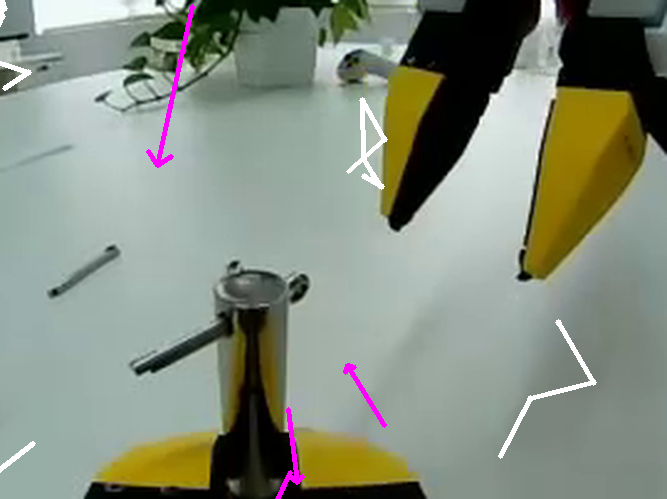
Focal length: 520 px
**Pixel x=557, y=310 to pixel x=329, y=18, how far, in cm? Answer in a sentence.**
A string stretched from pixel x=557, y=310 to pixel x=329, y=18 would measure 76.9 centimetres.

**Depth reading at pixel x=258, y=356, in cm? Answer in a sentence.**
The estimated depth of pixel x=258, y=356 from the camera is 9.7 centimetres.

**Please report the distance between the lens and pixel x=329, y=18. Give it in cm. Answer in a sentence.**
The estimated depth of pixel x=329, y=18 from the camera is 84.7 centimetres.

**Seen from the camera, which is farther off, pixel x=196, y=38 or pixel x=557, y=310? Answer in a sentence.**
Ranking pixel x=196, y=38 and pixel x=557, y=310 by depth, the farther comes out as pixel x=196, y=38.

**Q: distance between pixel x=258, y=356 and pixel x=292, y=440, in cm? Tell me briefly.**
The 3D distance between pixel x=258, y=356 and pixel x=292, y=440 comes to 2.3 centimetres.

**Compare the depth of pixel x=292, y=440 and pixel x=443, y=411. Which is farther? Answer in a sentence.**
Of pixel x=292, y=440 and pixel x=443, y=411, the more remote from the camera is pixel x=443, y=411.

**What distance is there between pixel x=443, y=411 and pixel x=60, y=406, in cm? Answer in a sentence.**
The vector from pixel x=443, y=411 to pixel x=60, y=406 has a length of 12.6 centimetres.

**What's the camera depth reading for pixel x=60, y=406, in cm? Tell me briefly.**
The depth at pixel x=60, y=406 is 15.2 centimetres.

